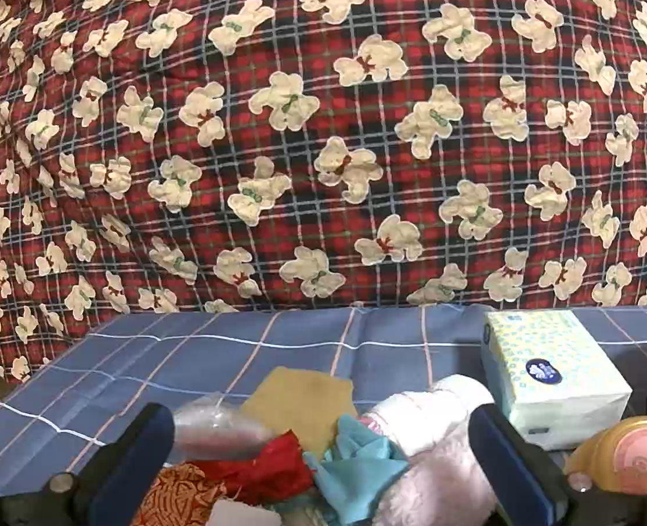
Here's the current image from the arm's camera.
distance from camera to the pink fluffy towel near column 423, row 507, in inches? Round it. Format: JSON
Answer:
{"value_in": 4}
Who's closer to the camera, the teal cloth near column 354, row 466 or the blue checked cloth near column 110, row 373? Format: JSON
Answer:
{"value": "teal cloth"}
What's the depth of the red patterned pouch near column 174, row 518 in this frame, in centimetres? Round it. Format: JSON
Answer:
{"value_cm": 13}
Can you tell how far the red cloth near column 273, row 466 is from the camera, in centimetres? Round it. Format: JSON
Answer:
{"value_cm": 15}
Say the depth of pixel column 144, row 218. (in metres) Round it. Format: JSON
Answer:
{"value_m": 0.43}
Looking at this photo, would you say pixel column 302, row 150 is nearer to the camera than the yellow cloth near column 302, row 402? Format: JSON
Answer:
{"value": false}
